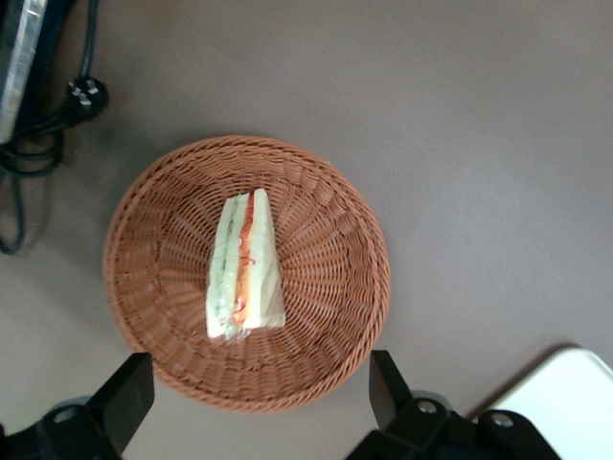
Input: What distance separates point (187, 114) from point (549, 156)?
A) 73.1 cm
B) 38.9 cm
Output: B
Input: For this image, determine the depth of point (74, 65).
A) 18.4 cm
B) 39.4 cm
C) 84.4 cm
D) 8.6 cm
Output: B
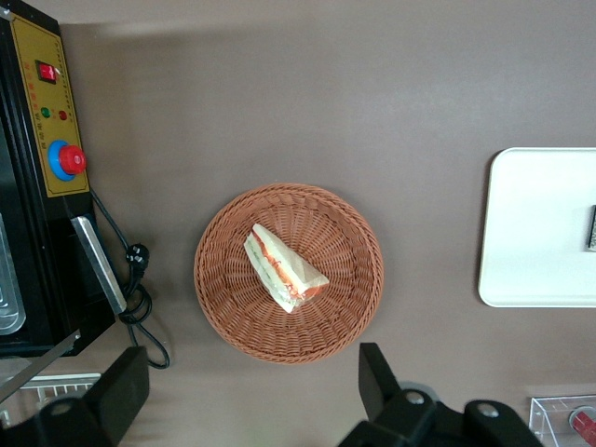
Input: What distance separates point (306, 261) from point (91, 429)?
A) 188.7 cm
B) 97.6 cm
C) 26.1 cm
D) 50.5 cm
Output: D
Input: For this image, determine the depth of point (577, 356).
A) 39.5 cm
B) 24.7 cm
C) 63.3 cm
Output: C
